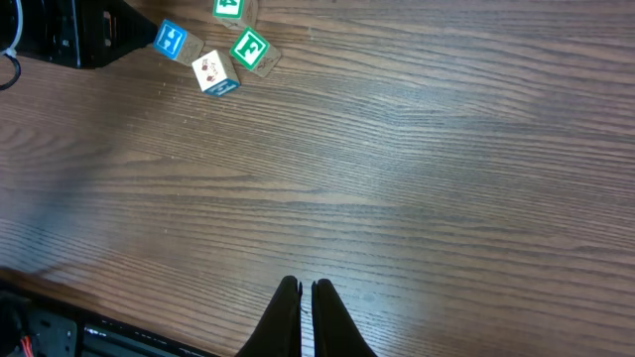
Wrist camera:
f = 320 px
Assess: is the green-framed picture cube at column 254, row 53 too wide for a finger spread of 2 inches? (Y/N)
N
For the green-framed picture cube at column 254, row 53 to reach the location of the blue-faced cube at column 177, row 44, what distances along the camera's left/right, up/down and forward/back are needed?
left by 3 inches, up by 1 inch, forward by 0 inches
